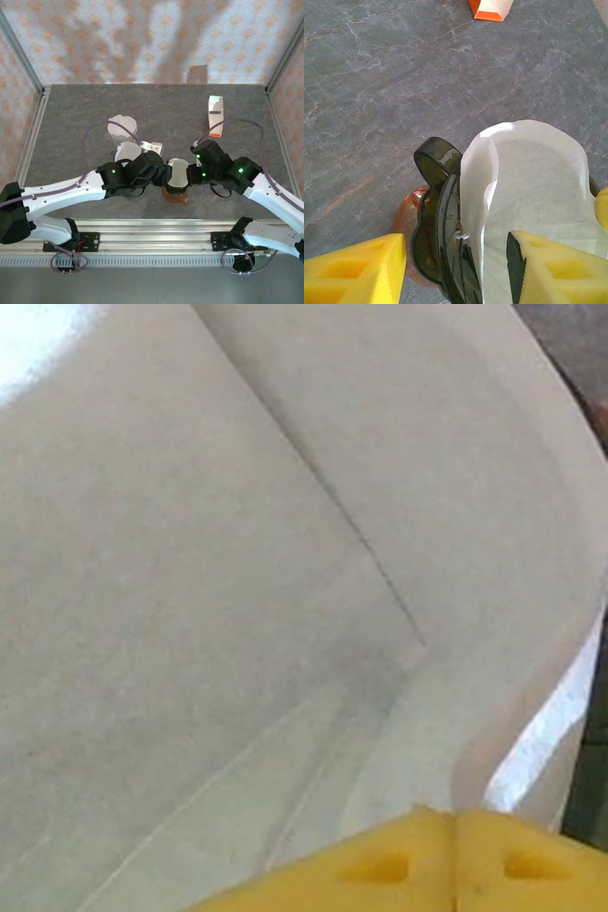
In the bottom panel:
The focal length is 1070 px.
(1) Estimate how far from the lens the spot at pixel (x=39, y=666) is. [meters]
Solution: approx. 0.143 meters
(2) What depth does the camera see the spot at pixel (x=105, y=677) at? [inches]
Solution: approx. 5.7 inches
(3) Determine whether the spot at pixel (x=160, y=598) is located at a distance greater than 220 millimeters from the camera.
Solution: no
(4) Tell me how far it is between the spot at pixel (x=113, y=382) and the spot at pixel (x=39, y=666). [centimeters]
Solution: approx. 3.9 centimeters
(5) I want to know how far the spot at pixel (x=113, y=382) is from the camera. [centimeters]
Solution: approx. 12.6 centimeters
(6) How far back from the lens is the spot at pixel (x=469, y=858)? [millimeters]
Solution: approx. 82 millimeters
